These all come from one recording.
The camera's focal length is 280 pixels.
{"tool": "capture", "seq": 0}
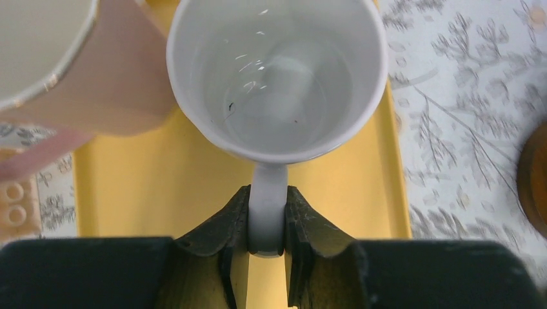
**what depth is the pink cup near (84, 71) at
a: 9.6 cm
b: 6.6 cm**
a

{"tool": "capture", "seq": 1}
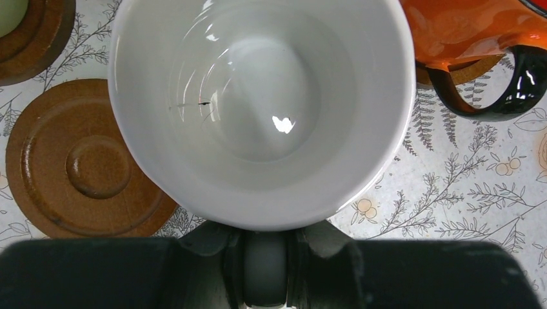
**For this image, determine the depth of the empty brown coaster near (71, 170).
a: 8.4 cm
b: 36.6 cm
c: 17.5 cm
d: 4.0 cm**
c

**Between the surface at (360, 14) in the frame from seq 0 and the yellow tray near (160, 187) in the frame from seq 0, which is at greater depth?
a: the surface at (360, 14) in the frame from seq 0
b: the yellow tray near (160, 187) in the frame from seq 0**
b

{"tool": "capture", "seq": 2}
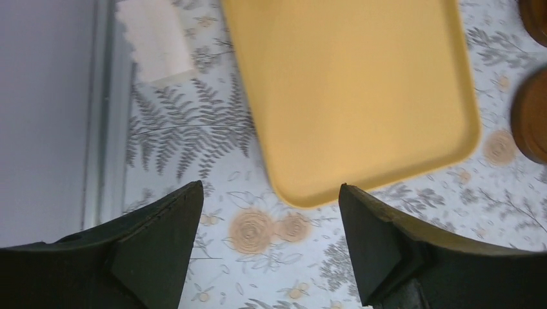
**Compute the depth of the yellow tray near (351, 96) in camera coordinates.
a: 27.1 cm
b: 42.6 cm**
a

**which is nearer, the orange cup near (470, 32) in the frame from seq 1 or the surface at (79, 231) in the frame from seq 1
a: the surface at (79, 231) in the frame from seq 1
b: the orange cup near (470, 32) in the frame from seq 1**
b

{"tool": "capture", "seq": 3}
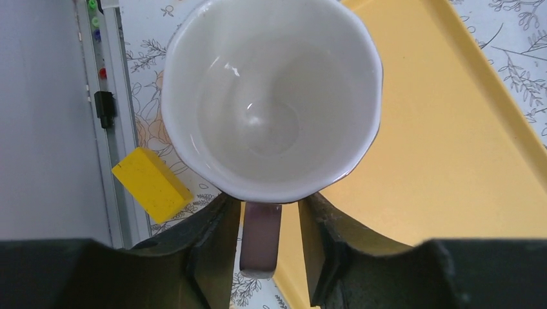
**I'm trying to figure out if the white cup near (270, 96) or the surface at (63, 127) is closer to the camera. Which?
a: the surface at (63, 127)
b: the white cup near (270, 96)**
b

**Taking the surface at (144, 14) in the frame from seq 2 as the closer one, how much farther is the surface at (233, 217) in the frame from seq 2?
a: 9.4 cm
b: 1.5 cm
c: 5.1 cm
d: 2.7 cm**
c

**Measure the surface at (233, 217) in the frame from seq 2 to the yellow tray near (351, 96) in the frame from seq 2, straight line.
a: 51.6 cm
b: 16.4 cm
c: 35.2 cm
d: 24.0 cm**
b

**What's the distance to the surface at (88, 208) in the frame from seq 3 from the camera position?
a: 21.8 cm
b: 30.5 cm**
a

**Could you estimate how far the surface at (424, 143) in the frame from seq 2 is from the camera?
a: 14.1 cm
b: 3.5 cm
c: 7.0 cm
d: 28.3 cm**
d

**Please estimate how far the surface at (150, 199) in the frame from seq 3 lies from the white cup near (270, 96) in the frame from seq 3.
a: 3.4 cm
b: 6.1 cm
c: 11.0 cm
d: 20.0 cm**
c

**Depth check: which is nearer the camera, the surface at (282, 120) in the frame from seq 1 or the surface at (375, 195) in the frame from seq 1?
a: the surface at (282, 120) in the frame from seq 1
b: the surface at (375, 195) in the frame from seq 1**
a

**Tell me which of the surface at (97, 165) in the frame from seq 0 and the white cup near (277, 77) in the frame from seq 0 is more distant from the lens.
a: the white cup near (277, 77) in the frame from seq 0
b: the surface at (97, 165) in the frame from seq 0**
b

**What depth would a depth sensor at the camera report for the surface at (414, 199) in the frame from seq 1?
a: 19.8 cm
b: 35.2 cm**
a

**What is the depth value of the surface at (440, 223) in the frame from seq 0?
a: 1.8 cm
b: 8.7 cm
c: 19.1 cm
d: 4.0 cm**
c

